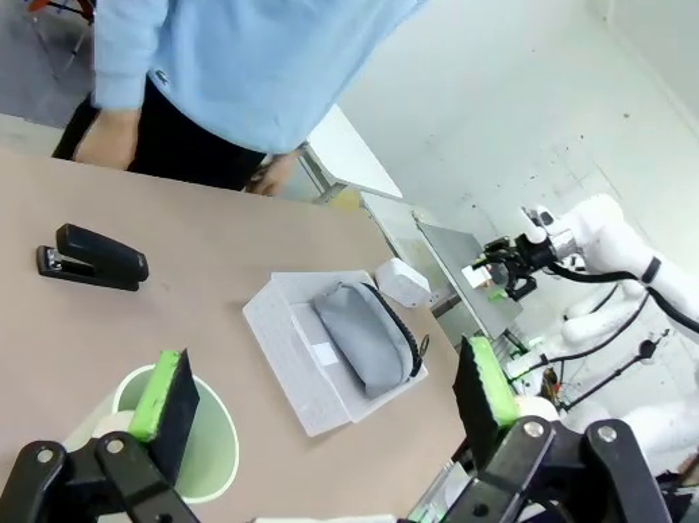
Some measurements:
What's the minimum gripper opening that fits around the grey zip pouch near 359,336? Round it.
Around 10 cm across.
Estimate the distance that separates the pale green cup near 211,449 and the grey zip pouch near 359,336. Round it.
Approximately 48 cm.
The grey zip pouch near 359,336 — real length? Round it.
I'd guess 19 cm.
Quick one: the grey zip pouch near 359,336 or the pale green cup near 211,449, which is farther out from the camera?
The grey zip pouch lies farther out.
